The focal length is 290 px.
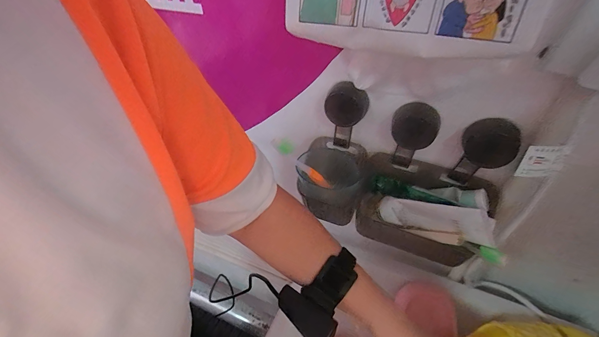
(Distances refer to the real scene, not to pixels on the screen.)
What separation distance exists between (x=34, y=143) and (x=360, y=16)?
9.65 inches

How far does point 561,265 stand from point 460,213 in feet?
0.89

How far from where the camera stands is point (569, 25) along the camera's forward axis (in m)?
0.29

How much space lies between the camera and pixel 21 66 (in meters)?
0.13

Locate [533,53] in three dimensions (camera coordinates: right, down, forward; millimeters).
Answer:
(227, -112, 286)

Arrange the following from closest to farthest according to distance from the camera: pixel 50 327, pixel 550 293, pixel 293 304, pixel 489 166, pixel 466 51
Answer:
pixel 50 327, pixel 466 51, pixel 293 304, pixel 489 166, pixel 550 293

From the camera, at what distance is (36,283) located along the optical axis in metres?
0.14

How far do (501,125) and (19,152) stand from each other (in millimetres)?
422

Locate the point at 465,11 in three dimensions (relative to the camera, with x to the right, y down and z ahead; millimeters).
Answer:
(131, -124, 232)

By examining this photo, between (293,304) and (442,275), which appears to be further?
(442,275)

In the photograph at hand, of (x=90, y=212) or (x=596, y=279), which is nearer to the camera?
(x=90, y=212)

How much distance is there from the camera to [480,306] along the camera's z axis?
48.5cm

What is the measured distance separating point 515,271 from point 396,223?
0.895ft

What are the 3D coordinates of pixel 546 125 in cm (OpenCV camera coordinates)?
(29.6, -5.1, 35.2)

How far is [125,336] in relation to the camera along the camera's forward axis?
0.595 ft

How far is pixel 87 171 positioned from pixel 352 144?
35.6 centimetres

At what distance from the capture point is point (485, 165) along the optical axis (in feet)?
1.22

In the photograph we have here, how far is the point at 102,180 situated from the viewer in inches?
6.40

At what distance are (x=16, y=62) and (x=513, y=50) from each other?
31.1 cm

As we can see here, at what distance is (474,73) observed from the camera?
294mm

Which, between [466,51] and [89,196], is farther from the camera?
[466,51]

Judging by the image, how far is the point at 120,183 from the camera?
0.17 meters

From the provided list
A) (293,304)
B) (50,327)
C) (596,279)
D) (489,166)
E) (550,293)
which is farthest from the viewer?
(550,293)
